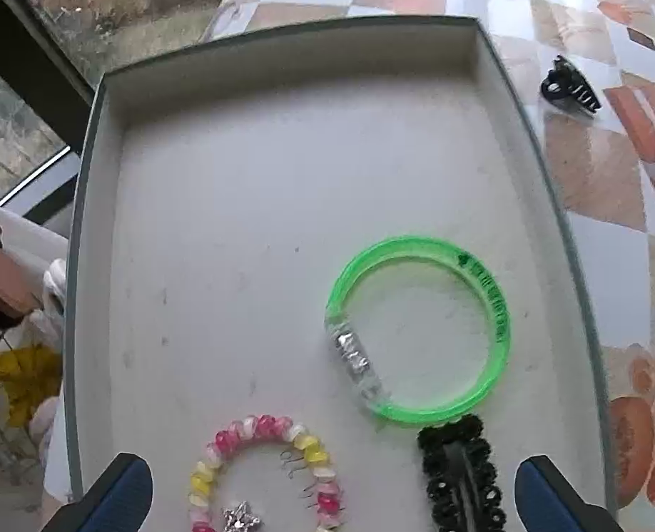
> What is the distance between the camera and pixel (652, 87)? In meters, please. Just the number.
0.230
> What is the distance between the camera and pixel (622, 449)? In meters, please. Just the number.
0.157
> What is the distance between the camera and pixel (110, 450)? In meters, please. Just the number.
0.171
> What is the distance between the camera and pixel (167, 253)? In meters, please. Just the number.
0.204
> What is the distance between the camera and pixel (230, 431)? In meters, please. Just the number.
0.166
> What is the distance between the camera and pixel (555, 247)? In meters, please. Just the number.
0.169
